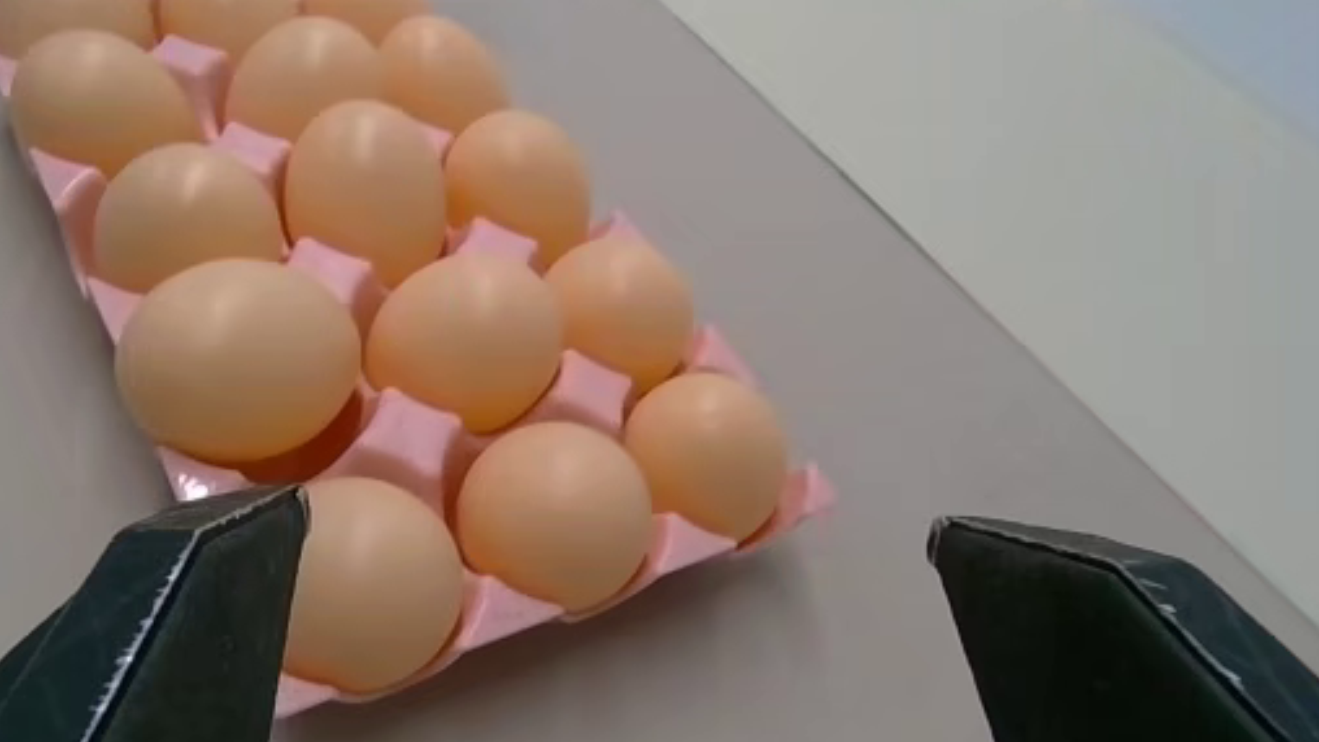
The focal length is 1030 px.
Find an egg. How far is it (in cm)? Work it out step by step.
Location: (237, 359)
Endpoints: (115, 361), (357, 361)
Apparent size = 357 - 115 = 242 px
True size ≈ 4.6 cm
Depth = focal length * true size / apparent size = 1030 * 4.6 / 242 = 19.6 cm
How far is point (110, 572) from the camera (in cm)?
7.0
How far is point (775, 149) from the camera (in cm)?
39.7
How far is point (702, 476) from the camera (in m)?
0.22
